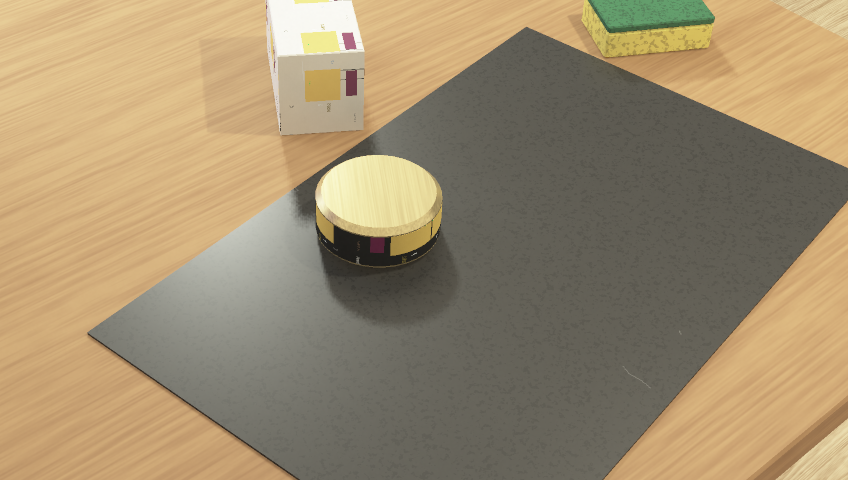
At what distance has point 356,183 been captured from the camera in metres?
0.88

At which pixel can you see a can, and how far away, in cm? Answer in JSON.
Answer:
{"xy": [378, 211], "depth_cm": 85.4}

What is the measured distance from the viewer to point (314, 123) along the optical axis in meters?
0.97

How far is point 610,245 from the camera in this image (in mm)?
892

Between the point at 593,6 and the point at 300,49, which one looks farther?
the point at 593,6

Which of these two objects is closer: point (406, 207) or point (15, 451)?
point (15, 451)

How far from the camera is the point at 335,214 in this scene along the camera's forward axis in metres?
0.85

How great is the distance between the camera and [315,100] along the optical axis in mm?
956

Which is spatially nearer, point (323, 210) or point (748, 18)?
point (323, 210)

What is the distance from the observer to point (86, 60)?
1.03 m

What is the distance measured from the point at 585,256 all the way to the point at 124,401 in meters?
0.32

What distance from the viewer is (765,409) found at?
2.583ft

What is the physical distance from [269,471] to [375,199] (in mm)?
210

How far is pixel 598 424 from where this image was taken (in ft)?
2.53

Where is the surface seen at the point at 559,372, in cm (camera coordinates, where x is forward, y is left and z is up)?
(80.0, -8.3, -8.1)

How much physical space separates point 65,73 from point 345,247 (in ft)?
1.03

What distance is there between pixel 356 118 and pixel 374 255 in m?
0.16

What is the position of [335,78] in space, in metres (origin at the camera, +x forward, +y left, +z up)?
(0.946, 0.064, 0.117)
